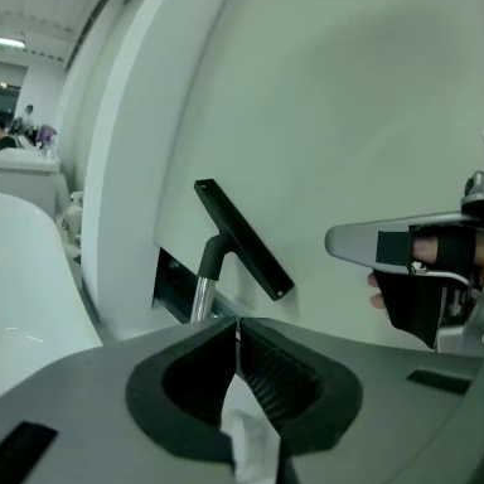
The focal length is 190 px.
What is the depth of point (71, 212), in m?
0.798
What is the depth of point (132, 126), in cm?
38.4
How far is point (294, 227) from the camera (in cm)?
29.3
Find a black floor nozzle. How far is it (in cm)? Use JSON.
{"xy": [236, 237], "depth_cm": 31.1}
